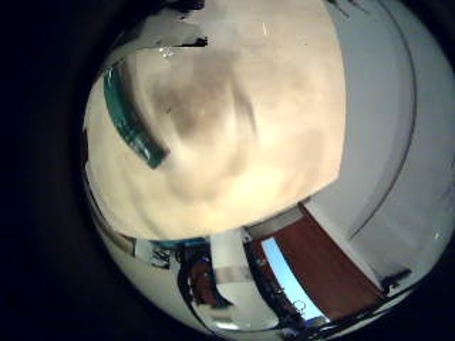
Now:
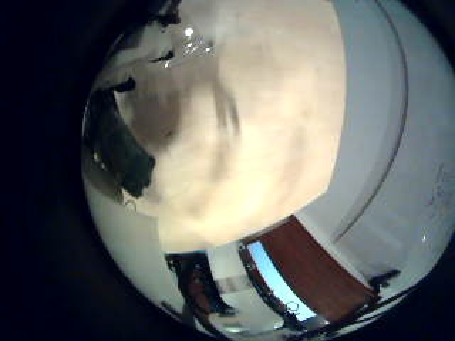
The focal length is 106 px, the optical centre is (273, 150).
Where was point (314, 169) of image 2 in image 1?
[317, 151]
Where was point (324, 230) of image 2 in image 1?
[340, 228]
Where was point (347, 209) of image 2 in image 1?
[363, 204]
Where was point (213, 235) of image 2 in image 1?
[214, 218]
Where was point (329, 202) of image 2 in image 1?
[344, 197]
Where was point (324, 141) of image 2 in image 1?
[324, 119]
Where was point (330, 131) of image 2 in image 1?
[329, 109]
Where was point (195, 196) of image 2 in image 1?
[193, 171]
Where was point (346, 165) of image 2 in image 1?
[360, 156]
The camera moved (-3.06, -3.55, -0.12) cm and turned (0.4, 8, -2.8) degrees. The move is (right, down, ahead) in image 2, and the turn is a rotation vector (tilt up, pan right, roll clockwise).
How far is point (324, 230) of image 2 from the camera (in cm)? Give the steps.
Match in image 1: (340, 228)
Lens distortion: too large to triangulate
Estimated depth ≈ 102.6 cm
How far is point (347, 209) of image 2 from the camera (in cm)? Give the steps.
Match in image 1: (363, 204)
Lens distortion: too large to triangulate
Estimated depth ≈ 72.3 cm
